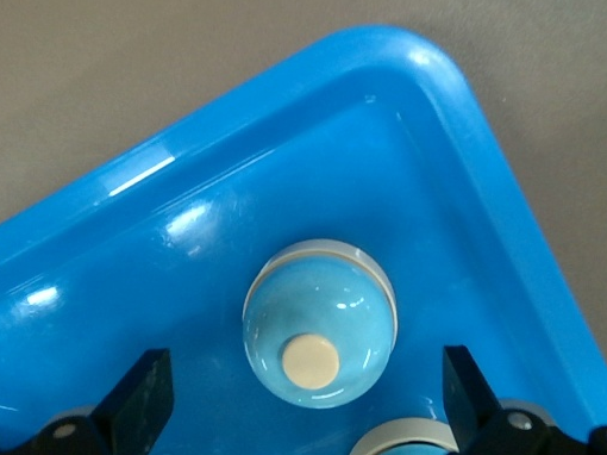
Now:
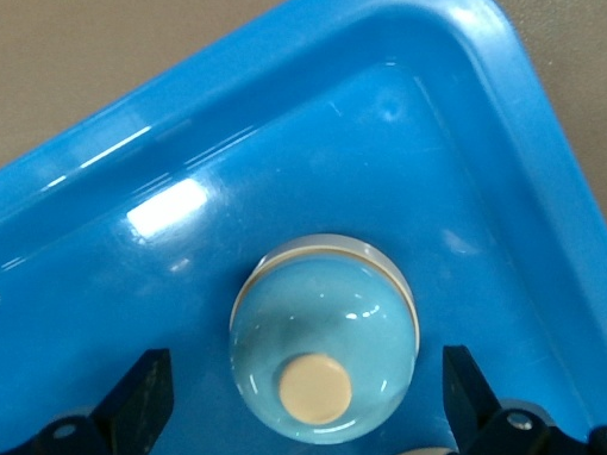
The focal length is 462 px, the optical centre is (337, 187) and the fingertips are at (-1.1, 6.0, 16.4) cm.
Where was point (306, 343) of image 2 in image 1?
[304, 326]
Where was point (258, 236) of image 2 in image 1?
[266, 240]
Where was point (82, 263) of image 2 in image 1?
[120, 263]
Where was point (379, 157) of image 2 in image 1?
[363, 176]
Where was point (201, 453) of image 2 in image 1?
[217, 420]
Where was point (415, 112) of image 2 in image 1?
[392, 140]
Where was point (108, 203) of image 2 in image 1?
[142, 215]
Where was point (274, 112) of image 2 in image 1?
[278, 141]
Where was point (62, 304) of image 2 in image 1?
[103, 297]
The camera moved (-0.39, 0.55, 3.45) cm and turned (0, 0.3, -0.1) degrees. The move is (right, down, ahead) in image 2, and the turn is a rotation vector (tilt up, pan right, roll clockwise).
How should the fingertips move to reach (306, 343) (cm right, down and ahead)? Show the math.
Match in image 1: (304, 326)
Lens distortion: small
With the camera's turn undone = (304, 326) rotated by (0, -0.3, 0.1) degrees = (301, 326)
Disparity in y = 326 − 343 = -17 px
Pixels from centre = 326 − 187 = 139 px
Depth = (focal length × move down − pixels from centre × move ahead) / disparity = (462 × 0.55 − 139 × 3.45) / (-17) = (254.1 − 479.55) / (-17) = -225.45 / (-17) = 13.3 cm
Right of the camera = (x − centre x) × depth / focal length = (306 − 337) × 13.3 / 462 = -0.9 cm
Down from the camera = (y − centre y) × depth / focal length = (343 − 187) × 13.3 / 462 = 4.5 cm
From the fingertips = (right, down, depth) − fingertips = (-0.9, 4.5, 13.3) − (-1.1, 6.0, 16.4) = (0.2, -1.5, -3.1) cm
Between the fingers? no
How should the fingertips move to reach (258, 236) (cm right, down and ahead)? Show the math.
Match in image 1: (266, 240)
Lens distortion: small
With the camera's turn undone = (266, 240) rotated by (0, -0.3, 0.1) degrees = (263, 240)
Disparity in x = 263 − 258 = 5 px, too small to triangulate
Depth ≈ 16.1 cm
Right of the camera = (x − centre x) × depth / focal length = (258 − 337) × 16.1 / 462 = -2.8 cm
Down from the camera = (y − centre y) × depth / focal length = (236 − 187) × 16.1 / 462 = 1.7 cm
From the fingertips = (right, down, depth) − fingertips = (-2.8, 1.7, 16.1) − (-1.1, 6.0, 16.4) = (-1.7, -4.3, -0.3) cm
Between the fingers? no
